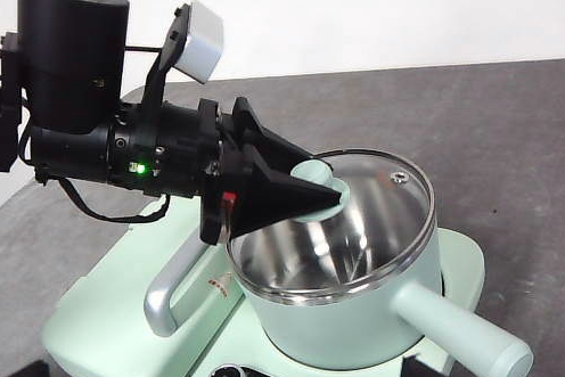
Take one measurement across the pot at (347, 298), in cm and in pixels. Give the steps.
Real span ≈ 13.6 cm
Opposite edges: (281, 350), (438, 256)
Span in the image = √((438 − 281)² + (350 − 256)²) = 183 px
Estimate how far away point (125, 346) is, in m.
0.442
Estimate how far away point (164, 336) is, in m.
0.432
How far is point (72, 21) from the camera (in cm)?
27.0
